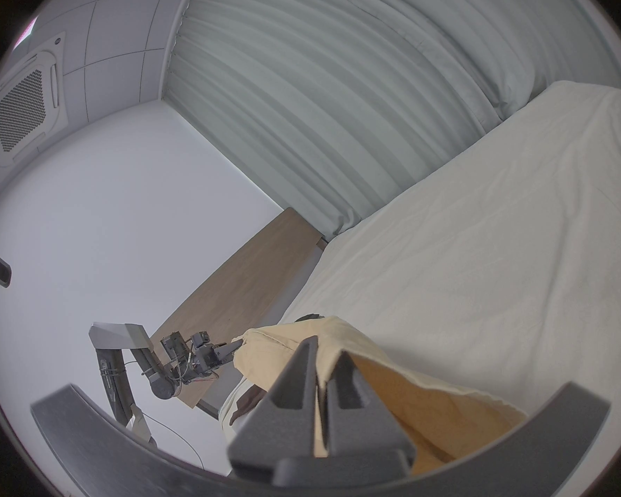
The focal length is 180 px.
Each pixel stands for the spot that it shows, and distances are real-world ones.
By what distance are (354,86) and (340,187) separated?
2.156ft

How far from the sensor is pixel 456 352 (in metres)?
0.214

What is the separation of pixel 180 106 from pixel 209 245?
1541 millimetres

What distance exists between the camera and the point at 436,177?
769 mm

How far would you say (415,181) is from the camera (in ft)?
3.151

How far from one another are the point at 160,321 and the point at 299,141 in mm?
1428

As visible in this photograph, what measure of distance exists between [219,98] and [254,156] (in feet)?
1.967

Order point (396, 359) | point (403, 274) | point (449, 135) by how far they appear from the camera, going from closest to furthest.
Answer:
point (396, 359)
point (403, 274)
point (449, 135)

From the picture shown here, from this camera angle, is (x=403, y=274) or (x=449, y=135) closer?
(x=403, y=274)

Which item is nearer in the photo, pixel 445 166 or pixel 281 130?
pixel 445 166

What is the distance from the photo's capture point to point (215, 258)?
44.75 inches

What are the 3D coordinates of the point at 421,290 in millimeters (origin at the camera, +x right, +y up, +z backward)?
(265, -103, -384)

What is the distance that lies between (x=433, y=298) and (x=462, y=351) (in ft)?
0.476

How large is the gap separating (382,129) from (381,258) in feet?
2.477

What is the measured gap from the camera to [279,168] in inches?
52.47

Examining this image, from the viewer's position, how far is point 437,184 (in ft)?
2.295

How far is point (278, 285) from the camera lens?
1192 mm

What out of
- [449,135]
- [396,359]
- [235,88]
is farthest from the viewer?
[235,88]

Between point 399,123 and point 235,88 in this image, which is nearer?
point 399,123

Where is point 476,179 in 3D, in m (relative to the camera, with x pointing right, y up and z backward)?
(0.576, 0.237, -0.458)

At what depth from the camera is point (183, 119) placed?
1407 mm

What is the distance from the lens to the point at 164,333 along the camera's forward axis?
757 mm

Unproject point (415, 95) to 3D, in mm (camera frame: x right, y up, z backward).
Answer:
(543, 797, -673)
